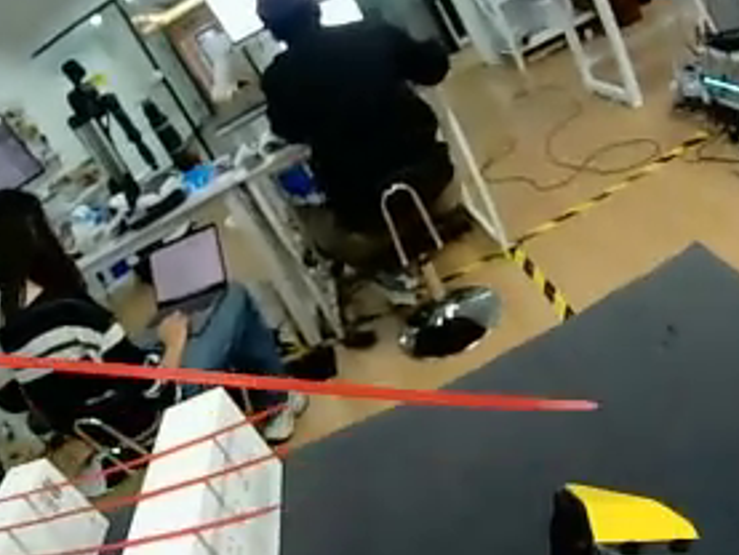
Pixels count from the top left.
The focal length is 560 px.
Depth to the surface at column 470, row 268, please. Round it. 2.2 m
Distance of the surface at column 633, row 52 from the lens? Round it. 3.3 m
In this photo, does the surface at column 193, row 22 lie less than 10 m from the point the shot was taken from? Yes
